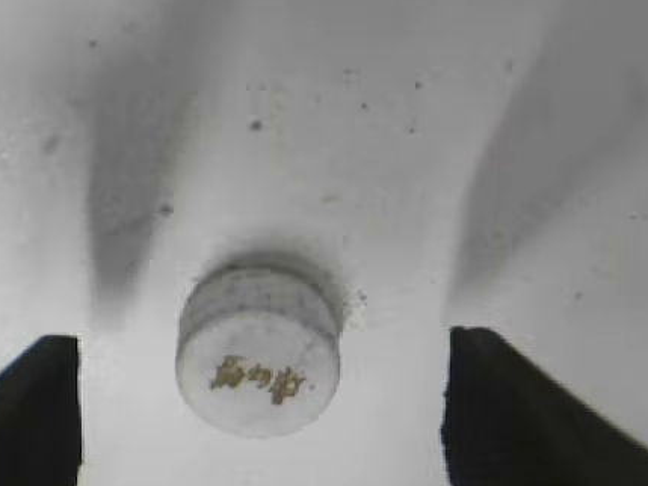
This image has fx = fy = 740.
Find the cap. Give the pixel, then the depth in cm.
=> (257, 352), 12.0 cm
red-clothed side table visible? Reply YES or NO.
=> NO
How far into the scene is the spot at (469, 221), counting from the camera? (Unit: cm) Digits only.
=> 12.2
